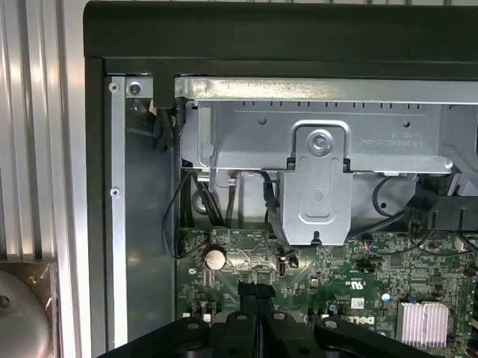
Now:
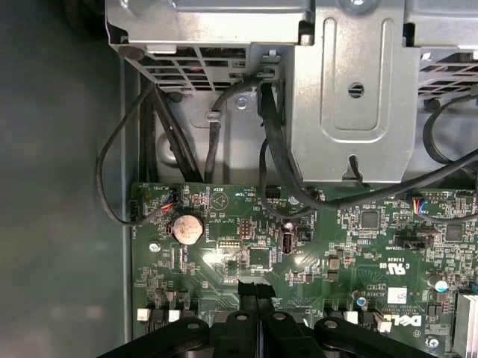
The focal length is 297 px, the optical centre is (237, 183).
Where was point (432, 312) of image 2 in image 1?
[381, 314]
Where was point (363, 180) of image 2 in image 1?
[322, 244]
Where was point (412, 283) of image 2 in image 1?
[368, 295]
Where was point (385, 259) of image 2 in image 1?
[348, 278]
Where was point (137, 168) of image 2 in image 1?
[178, 216]
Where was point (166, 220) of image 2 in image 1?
[200, 252]
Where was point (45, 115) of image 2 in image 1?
[149, 210]
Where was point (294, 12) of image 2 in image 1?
[284, 153]
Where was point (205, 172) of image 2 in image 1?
[226, 219]
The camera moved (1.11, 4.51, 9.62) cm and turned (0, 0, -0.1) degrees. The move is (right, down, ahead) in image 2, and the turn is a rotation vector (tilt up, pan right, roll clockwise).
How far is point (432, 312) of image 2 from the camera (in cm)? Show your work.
In image 1: (381, 314)
Lens distortion: small
With the camera's turn undone = (381, 314) rotated by (0, 0, 0.1) degrees = (381, 314)
Disparity in x = 381 - 432 = -51 px
Pixels from centre = 381 - 237 = 144 px
Depth = (focal length * move right - pixels from centre * move ahead) / disparity = (297 * 1.11 - 144 * 9.62) / (-51) = (329.67 - 1385.28) / (-51) = -1055.61 / (-51) = 20.7 cm
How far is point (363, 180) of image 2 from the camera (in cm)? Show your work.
In image 1: (322, 244)
Lens distortion: small
With the camera's turn undone = (322, 244) rotated by (0, 0, 0.1) degrees = (322, 244)
Disparity in y = 244 - 180 = 64 px
Pixels from centre = 244 - 183 = 61 px
Depth = (focal length * move down - pixels from centre * move ahead) / disparity = (297 * 4.51 - 61 * 9.62) / 64 = (1339.47 - 586.82) / 64 = 752.65 / 64 = 11.8 cm
